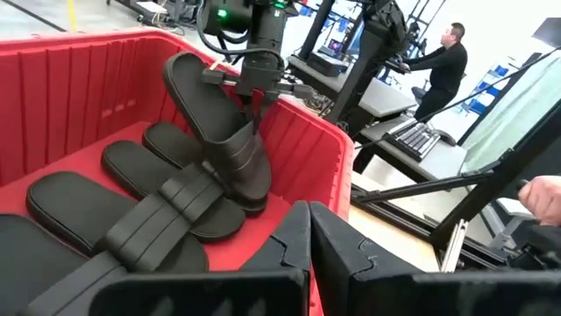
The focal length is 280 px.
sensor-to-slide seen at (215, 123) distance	18.2 in
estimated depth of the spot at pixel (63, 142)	17.7 in
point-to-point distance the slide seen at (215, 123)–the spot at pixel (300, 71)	32.0 in
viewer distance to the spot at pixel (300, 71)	46.8 in
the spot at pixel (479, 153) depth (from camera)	168.3 in
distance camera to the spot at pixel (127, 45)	19.1 in
